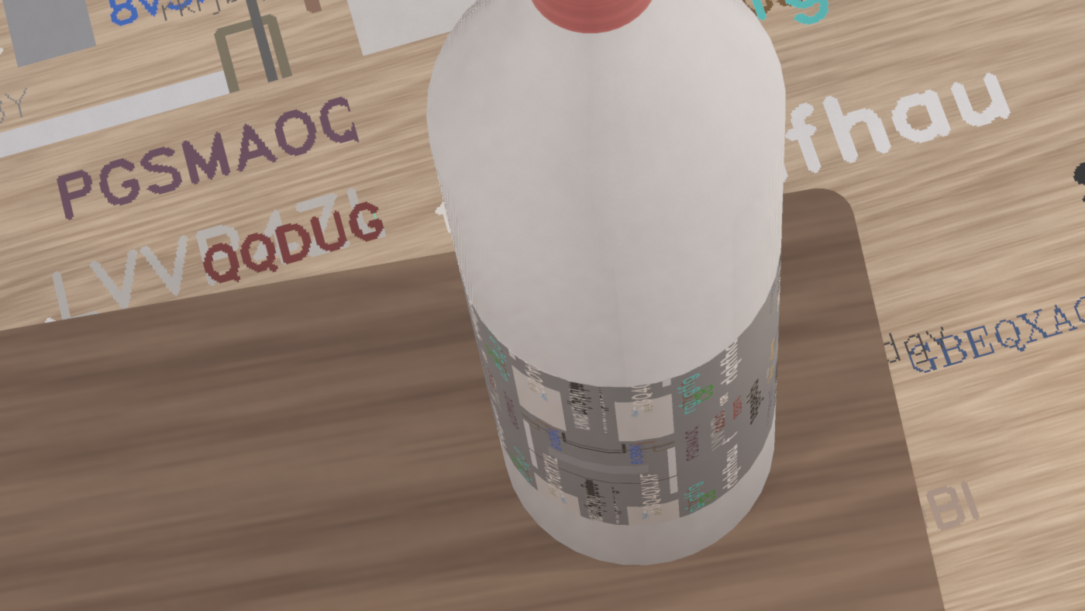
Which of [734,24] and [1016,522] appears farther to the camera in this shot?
[1016,522]

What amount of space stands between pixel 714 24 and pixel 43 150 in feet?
1.202

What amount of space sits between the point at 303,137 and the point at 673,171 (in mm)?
317

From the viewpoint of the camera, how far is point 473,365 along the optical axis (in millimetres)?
884

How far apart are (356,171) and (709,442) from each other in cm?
20.3

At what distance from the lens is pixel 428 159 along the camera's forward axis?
916 mm

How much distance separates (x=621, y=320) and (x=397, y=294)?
0.237 metres

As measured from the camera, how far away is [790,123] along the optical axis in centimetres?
91.2

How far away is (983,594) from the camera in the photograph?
2.765 feet

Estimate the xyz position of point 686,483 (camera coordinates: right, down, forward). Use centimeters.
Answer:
(4.2, 5.2, 79.1)

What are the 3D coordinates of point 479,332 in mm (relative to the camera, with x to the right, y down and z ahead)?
(-17, 7, 740)

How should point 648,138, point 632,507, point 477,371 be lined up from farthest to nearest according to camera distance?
point 477,371 → point 632,507 → point 648,138

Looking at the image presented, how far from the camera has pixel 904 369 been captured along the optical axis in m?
0.874

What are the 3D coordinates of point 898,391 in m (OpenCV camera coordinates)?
(0.115, 0.028, 0.871)

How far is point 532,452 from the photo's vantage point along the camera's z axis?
2.588ft

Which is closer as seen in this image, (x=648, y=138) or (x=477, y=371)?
(x=648, y=138)

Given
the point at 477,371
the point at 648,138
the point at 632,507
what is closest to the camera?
the point at 648,138

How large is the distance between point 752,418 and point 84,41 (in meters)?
0.300

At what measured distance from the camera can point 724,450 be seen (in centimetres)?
78.4

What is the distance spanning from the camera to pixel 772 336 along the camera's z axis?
75.6cm

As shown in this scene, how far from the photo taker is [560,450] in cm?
76.9

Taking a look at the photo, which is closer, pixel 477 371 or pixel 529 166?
pixel 529 166

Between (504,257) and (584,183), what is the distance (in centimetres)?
3.9
